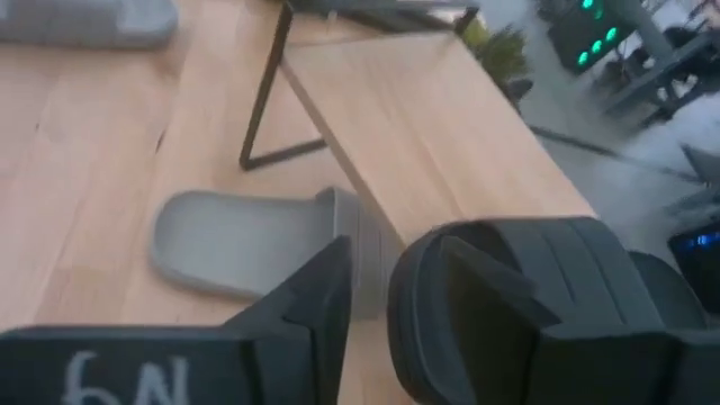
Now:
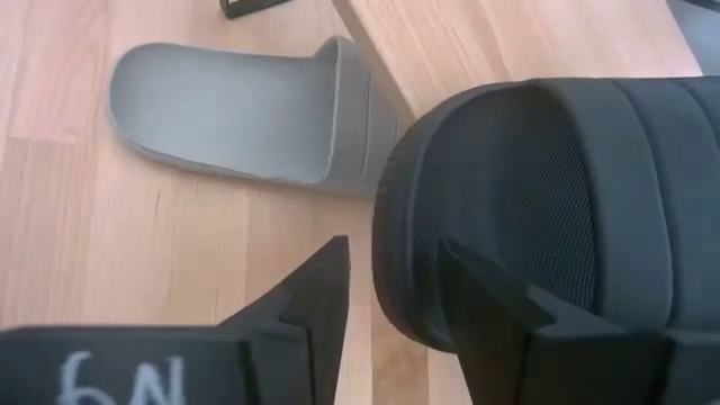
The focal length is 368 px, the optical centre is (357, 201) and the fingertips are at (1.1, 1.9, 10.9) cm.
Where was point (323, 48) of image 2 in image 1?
[320, 194]
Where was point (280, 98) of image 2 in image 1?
[287, 232]
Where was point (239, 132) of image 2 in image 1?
[252, 259]
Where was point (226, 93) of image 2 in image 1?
[244, 229]
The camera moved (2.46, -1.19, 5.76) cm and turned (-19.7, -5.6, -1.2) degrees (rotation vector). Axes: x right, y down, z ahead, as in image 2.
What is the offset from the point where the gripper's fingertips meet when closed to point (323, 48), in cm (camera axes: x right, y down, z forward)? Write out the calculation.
In image 1: (320, 194)
Lens distortion: small
Without the rotation = (320, 194) rotated by (19.7, 5.6, 1.2) degrees = (357, 61)
Shift in x = 357 - 323 = 34 px
Pixels from centre = 357 - 357 = 0 px
Depth = (focal length * move right - pixels from centre * move ahead) / shift = (368 * 2.46 - 0 * 5.76) / 34 = (905.28 - 0) / 34 = 905.28 / 34 = 26.6 cm
Right of the camera = (x - centre x) * depth / focal length = (323 - 357) * 26.6 / 368 = -2.5 cm
Down from the camera = (y - centre y) * depth / focal length = (48 - 201) * 26.6 / 368 = -11.1 cm
Offset = (right, down, depth) - fingertips = (-2.5, -11.1, 26.6) - (1.1, 1.9, 10.9) = (-3.6, -13.0, 15.7) cm
Is that point where the fingertips would close? no
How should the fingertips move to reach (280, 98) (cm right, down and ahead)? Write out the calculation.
In image 1: (287, 232)
Lens distortion: small
Without the rotation = (287, 232) rotated by (19.7, 5.6, 1.2) degrees = (323, 102)
Shift in x = 323 - 280 = 43 px
Pixels from centre = 323 - 357 = -34 px
Depth = (focal length * move right - pixels from centre * move ahead) / shift = (368 * 2.46 - (-34) * 5.76) / 43 = (905.28 - (-195.84)) / 43 = 1101.12 / 43 = 25.6 cm
Right of the camera = (x - centre x) * depth / focal length = (280 - 357) * 25.6 / 368 = -5.4 cm
Down from the camera = (y - centre y) * depth / focal length = (98 - 201) * 25.6 / 368 = -7.2 cm
Offset = (right, down, depth) - fingertips = (-5.4, -7.2, 25.6) - (1.1, 1.9, 10.9) = (-6.5, -9.1, 14.7) cm
Is that point where the fingertips would close? no
